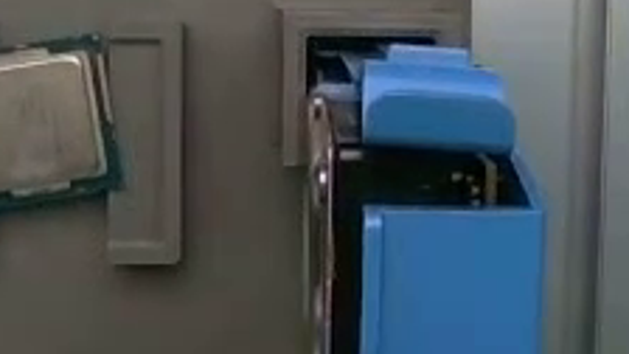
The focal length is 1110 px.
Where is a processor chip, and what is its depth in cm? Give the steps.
Position in the image: (32, 105)
Edge pixels: (22, 45), (48, 200)
Size in pixels = √((48 − 22)² + (200 − 45)²) = 157 px
Real size ≈ 3.7 cm
Depth = focal length × real size ÷ size in pixels = 1110 × 3.7 ÷ 157 = 26.2 cm
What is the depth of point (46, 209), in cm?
27.3
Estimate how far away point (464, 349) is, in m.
0.117
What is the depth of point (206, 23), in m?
0.273
